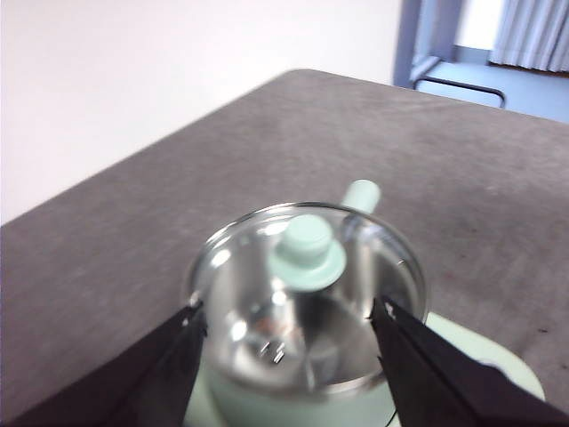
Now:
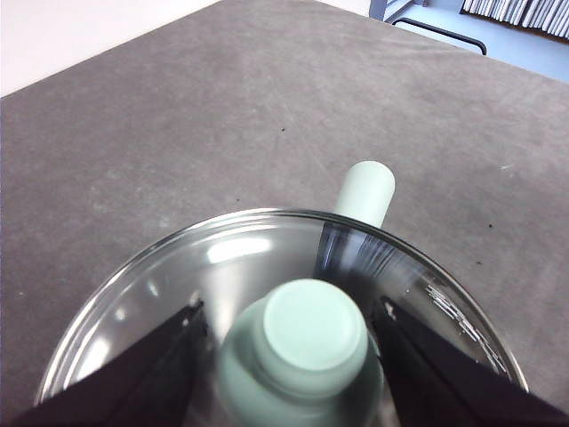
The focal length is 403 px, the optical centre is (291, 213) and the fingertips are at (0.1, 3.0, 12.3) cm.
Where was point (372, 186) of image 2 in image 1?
[362, 195]
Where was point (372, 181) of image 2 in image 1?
[362, 192]
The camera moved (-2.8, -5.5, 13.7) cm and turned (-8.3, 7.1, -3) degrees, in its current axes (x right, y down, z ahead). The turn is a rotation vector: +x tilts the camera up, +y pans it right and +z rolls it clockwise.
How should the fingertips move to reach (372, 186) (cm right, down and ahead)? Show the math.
Match in image 1: (362, 195)
Lens distortion: small
Corrected for the turn = (362, 195) rotated by (8.3, -7.1, 3) degrees = (314, 139)
Shift in x = 314 - 372 = -58 px
Pixels from centre = 314 - 291 = 23 px
Depth = (focal length × move right - pixels from centre × move ahead) / shift = (403 × (-2.8) - 23 × 13.7) / (-58) = (-1128.4 - 315.1) / (-58) = -1443.5 / (-58) = 24.9 cm
Right of the camera = (x - centre x) × depth / focal length = (372 - 291) × 24.9 / 403 = 5.0 cm
Down from the camera = (y - centre y) × depth / focal length = (186 - 213) × 24.9 / 403 = -1.7 cm
From the fingertips = (right, down, depth) - fingertips = (5.0, -1.7, 24.9) - (0.1, 3.0, 12.3) = (4.9, -4.7, 12.6) cm
Between the fingers? no
